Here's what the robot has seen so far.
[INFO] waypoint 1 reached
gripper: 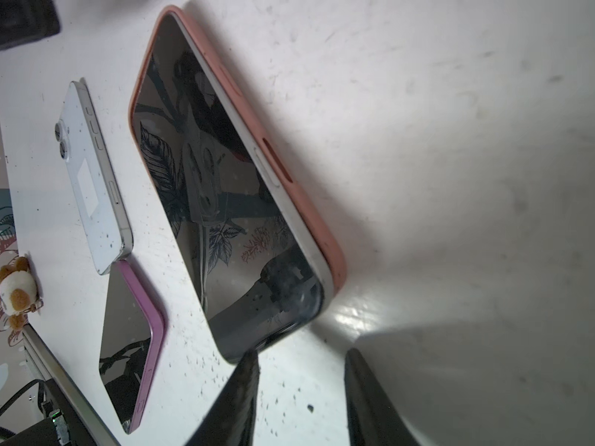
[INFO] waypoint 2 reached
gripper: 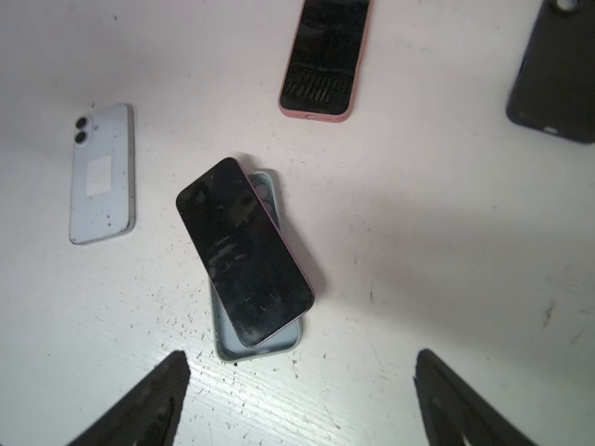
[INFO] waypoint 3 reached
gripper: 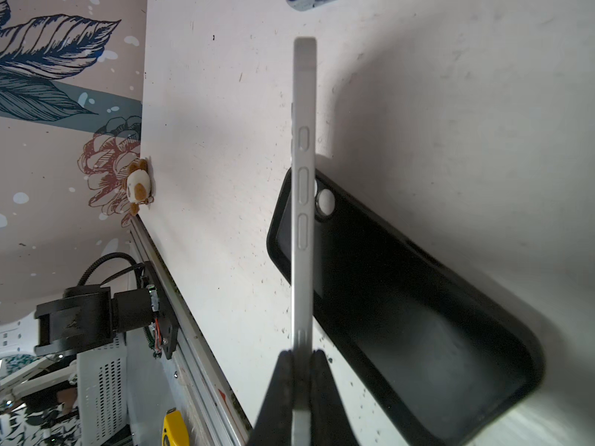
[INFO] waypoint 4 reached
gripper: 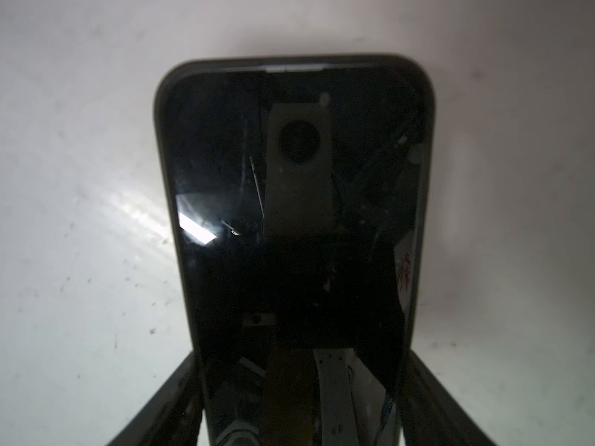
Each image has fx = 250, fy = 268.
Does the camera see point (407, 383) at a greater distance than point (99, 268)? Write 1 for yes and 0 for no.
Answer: 0
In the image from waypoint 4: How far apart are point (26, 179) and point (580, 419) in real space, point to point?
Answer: 287mm
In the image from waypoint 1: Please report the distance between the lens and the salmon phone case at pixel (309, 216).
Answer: 89mm
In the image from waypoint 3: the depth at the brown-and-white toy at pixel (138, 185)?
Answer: 471mm
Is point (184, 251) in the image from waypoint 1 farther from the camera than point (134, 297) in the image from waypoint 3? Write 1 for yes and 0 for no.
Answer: 0
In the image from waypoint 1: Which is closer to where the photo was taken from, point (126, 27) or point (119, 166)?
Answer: point (126, 27)
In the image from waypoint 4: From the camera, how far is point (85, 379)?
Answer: 121mm
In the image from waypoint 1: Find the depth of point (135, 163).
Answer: 176mm
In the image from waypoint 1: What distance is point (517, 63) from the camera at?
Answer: 59mm
